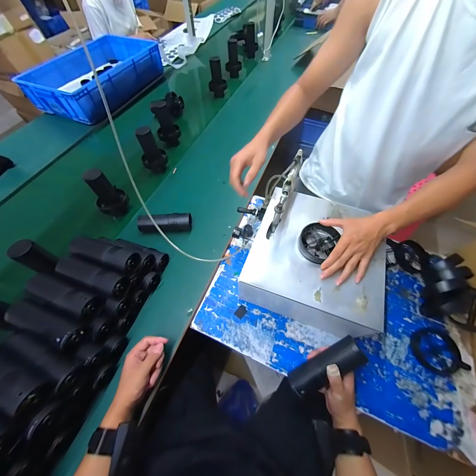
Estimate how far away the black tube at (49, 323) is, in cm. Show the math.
Endpoints: (7, 309), (80, 343)
Physical size ≈ 16.4 cm
Apparent size = √((80 − 7)² + (343 − 309)²) = 81 px
Focal length ≈ 210 px
Depth = focal length × physical size / apparent size = 210 × 16.4 / 81 = 42.5 cm
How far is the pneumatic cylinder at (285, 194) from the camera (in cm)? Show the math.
Endpoints: (301, 149), (268, 239)
Physical size ≈ 24.1 cm
Apparent size = √((301 − 268)² + (239 − 149)²) = 96 px
Depth = focal length × physical size / apparent size = 210 × 24.1 / 96 = 52.7 cm
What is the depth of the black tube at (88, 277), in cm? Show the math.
Endpoints: (57, 263), (128, 291)
Physical size ≈ 17.6 cm
Apparent size = √((128 − 57)² + (291 − 263)²) = 76 px
Depth = focal length × physical size / apparent size = 210 × 17.6 / 76 = 48.6 cm
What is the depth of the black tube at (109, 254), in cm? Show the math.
Endpoints: (71, 242), (139, 266)
Physical size ≈ 17.7 cm
Apparent size = √((139 − 71)² + (266 − 242)²) = 72 px
Depth = focal length × physical size / apparent size = 210 × 17.7 / 72 = 51.6 cm
